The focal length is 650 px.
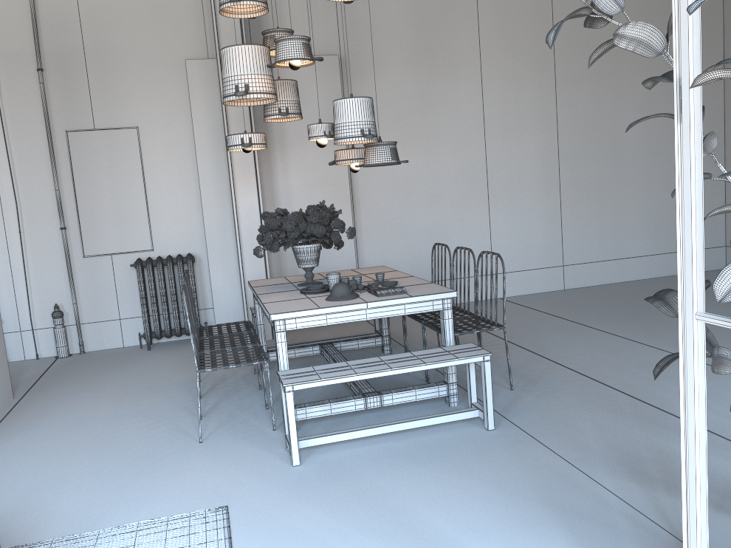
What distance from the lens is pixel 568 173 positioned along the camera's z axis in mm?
8333

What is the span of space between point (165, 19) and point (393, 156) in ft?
12.0

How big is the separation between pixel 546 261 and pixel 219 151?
4.26 metres

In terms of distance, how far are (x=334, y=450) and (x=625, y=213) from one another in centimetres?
623

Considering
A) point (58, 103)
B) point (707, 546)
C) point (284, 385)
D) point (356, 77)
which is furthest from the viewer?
point (356, 77)

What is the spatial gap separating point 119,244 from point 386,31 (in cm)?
384

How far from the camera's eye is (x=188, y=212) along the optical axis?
7234 millimetres

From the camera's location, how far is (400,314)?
14.0ft

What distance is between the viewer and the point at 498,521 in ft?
9.53

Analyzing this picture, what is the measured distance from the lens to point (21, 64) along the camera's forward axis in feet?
21.9

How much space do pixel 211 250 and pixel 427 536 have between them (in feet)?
16.3

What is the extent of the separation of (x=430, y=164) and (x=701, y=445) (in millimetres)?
6477

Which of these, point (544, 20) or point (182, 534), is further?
point (544, 20)

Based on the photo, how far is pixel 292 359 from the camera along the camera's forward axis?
6.07 metres

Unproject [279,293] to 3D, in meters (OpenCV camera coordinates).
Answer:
(-0.64, 0.14, 4.84)

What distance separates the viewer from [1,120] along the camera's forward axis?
664 cm

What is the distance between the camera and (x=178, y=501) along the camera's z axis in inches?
133

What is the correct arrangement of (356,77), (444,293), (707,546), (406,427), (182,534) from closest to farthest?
(707,546) → (182,534) → (406,427) → (444,293) → (356,77)

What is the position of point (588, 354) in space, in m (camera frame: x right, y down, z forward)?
(1.85, 0.67, 5.42)

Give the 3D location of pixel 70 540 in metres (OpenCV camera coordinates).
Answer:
(-1.37, 1.24, 3.06)

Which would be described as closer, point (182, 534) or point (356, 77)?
point (182, 534)

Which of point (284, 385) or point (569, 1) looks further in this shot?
point (569, 1)

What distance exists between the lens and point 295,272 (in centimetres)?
743
